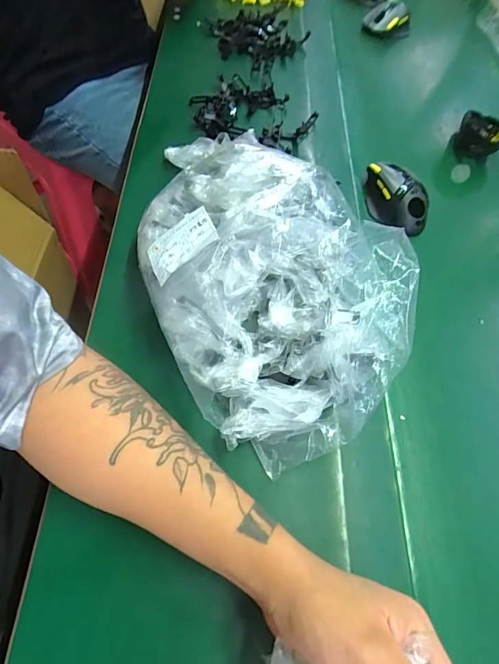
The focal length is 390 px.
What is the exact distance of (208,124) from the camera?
55.5cm

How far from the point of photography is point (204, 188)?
1.267 ft

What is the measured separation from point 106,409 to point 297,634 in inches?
7.50

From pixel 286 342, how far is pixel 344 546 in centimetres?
17.7

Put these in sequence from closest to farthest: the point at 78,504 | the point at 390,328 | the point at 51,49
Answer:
the point at 78,504 → the point at 390,328 → the point at 51,49

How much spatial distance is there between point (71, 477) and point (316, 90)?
0.63 meters

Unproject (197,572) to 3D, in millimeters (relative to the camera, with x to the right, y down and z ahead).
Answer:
(-41, 189, 308)

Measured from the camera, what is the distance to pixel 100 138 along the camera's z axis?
0.72 meters

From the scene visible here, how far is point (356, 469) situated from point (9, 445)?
279 mm

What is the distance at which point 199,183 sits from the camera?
1.290 ft

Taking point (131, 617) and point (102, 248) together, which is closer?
point (131, 617)

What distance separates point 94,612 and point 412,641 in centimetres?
22.5

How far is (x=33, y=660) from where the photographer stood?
28.3 centimetres

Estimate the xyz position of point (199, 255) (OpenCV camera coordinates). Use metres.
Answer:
(-0.044, -0.067, 0.346)

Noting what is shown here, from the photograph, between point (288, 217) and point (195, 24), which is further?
point (195, 24)

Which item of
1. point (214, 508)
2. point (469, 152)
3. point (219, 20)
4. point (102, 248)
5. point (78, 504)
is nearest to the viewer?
point (214, 508)

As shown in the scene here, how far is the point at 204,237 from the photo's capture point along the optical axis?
347mm

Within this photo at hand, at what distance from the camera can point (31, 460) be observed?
303 mm

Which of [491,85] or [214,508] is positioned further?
[491,85]

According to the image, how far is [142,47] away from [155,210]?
22.81 inches

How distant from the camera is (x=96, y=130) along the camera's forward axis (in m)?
0.72

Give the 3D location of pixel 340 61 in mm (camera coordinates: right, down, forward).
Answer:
(149, -445, 648)

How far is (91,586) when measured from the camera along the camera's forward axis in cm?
30.2
